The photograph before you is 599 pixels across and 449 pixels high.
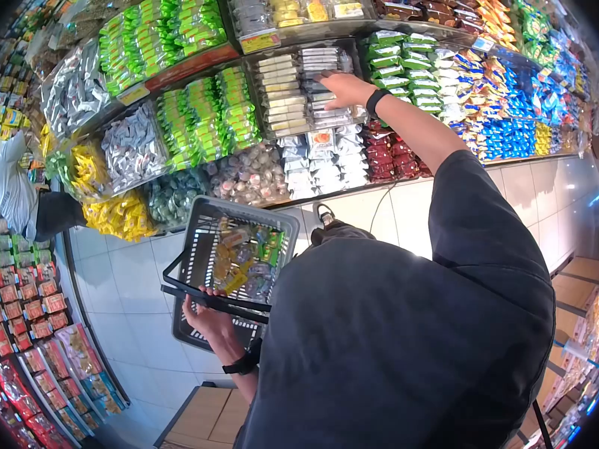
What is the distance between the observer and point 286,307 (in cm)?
37.8

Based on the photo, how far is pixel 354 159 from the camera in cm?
76.7

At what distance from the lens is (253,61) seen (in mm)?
506

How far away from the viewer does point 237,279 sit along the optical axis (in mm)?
837

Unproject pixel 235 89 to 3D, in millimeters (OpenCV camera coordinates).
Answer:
(-174, -376, 544)

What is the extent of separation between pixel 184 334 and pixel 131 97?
71.7 cm

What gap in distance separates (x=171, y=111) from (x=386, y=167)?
0.735 meters

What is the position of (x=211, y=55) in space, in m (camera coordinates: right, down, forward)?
(-0.232, -0.454, 0.462)

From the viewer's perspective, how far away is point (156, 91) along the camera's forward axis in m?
0.476

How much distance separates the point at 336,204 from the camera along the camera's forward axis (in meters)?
1.462

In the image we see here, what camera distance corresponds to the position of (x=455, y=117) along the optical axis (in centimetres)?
51.3

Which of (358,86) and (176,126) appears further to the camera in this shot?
(176,126)

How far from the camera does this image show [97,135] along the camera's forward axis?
522mm

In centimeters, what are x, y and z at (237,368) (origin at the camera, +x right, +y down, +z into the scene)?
(-12.7, 30.4, 40.4)

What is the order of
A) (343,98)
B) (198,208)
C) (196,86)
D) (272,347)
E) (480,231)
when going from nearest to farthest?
(480,231) → (272,347) → (343,98) → (196,86) → (198,208)

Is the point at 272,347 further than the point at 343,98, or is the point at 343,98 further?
the point at 343,98

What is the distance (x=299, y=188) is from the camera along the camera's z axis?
82.3cm

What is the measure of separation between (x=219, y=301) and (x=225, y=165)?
52.2cm

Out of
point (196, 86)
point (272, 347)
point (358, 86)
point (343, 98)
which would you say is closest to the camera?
point (272, 347)

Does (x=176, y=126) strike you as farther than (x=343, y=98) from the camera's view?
Yes

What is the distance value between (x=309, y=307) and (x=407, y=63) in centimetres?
63.4

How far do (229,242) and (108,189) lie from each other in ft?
1.698

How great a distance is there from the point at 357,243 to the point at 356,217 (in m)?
1.054
